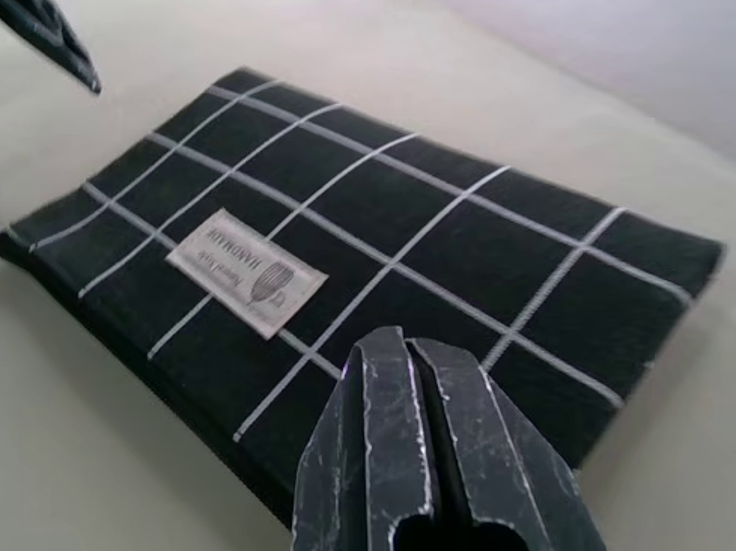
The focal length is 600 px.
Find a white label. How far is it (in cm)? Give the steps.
Location: (243, 270)
Edge pixels: (221, 299), (267, 241)
Apparent span = sqrt((267 - 221)^2 + (299 - 241)^2) = 74 px
Actual span: about 2.3 cm
Distance = focal length * actual span / apparent span = 600 * 2.3 / 74 = 18.6 cm
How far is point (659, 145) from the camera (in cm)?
21.1
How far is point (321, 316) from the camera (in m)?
0.163
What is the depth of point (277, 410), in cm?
14.9
